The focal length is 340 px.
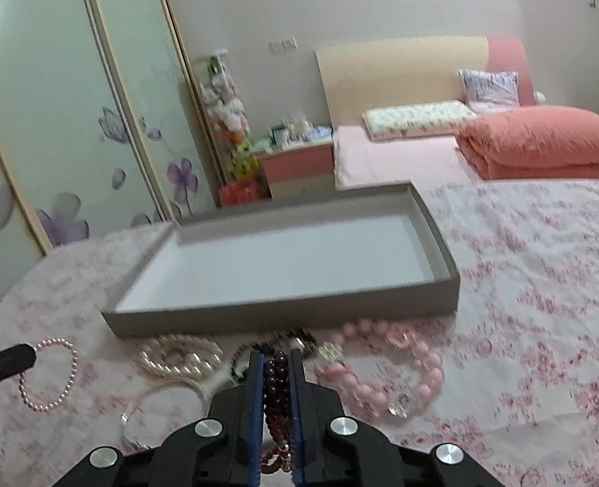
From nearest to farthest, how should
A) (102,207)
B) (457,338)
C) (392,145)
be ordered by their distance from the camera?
(457,338) → (102,207) → (392,145)

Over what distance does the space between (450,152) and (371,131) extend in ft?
1.618

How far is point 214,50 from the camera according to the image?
2.058 metres

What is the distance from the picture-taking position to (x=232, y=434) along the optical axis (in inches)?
2.98

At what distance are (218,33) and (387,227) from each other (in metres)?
2.255

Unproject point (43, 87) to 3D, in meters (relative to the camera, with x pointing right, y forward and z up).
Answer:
(-0.970, 0.950, 0.645)

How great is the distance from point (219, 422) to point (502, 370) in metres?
0.200

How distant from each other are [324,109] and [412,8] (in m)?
0.977

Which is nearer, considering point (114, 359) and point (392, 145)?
point (114, 359)

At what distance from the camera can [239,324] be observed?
0.273m

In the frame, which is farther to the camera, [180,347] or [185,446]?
[180,347]

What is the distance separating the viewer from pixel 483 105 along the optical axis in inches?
70.49

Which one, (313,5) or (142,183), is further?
(313,5)

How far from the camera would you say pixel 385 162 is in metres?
1.499

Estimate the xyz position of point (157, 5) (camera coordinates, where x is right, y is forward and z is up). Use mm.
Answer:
(-913, 1766, 1662)

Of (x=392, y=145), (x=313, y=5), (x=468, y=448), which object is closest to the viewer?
(x=468, y=448)

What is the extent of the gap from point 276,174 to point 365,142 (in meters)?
0.610

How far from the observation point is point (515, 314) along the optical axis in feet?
0.748

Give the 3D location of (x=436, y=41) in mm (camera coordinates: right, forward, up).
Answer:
(908, 1827, 1338)

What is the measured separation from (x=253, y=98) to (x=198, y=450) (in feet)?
7.931

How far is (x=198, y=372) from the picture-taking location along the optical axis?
0.802 feet

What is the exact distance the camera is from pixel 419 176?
1.298 m

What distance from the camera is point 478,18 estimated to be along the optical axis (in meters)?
1.723
